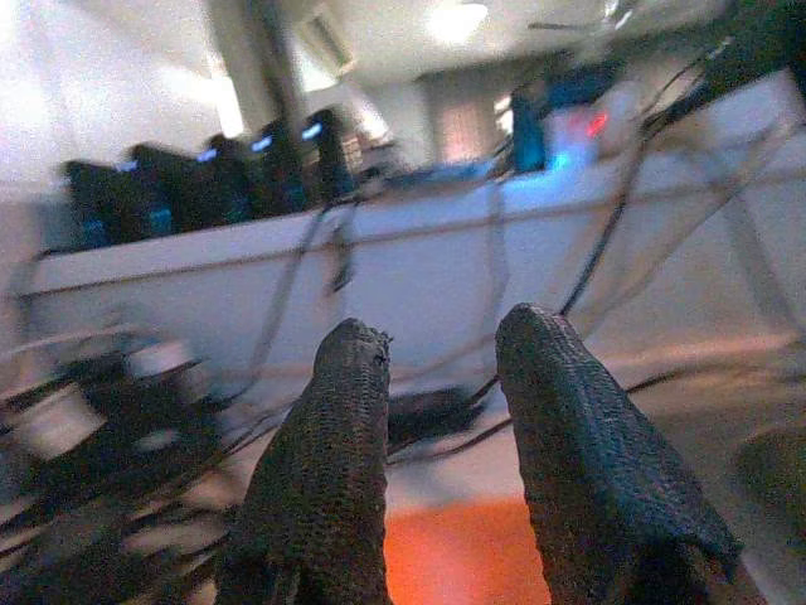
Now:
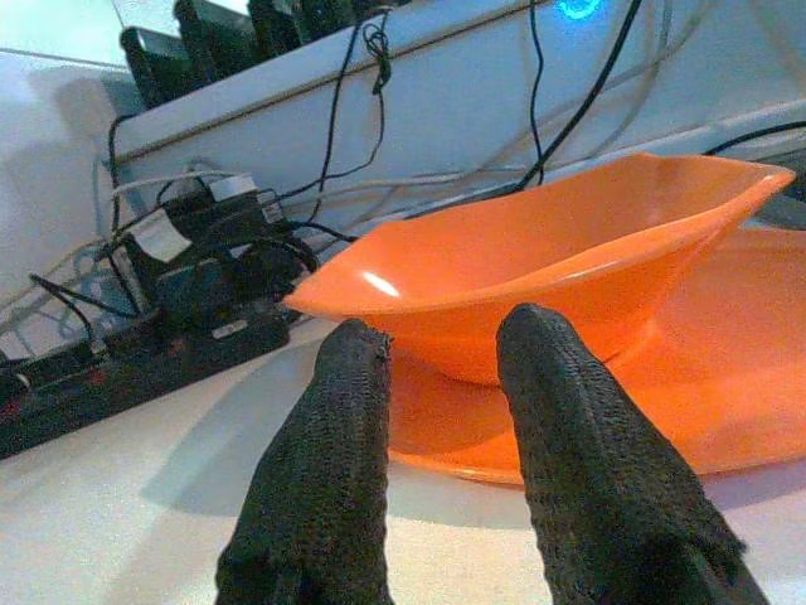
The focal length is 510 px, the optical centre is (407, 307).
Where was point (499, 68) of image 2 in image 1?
[462, 273]
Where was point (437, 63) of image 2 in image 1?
[401, 258]
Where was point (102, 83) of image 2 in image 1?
[31, 210]
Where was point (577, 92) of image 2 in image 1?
hidden
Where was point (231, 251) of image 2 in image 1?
[147, 435]
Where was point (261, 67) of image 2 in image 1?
[214, 233]
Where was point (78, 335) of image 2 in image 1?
out of view
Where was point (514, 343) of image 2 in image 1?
on the gripper
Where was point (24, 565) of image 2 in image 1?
out of view
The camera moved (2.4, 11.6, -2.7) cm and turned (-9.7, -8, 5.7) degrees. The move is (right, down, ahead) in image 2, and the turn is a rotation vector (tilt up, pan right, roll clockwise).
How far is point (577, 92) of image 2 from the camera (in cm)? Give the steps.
Match in image 1: hidden, so can't triangulate
Estimated depth ≈ 50.8 cm
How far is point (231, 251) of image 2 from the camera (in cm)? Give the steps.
Match in image 1: (147, 435)
Lens distortion: small
Corrected for the turn = (147, 435) rotated by (9.7, 8, -5.7) degrees = (246, 361)
Parallax in y = 361 - 251 = 110 px
Pixels from centre = 361 - 307 = 54 px
Depth = (focal length · move down - pixels from centre · move ahead) / parallax = (510 · 11.6 - 54 · (-2.7)) / 110 = (5916 - (-145.8)) / 110 = 6061.8 / 110 = 55.1 cm
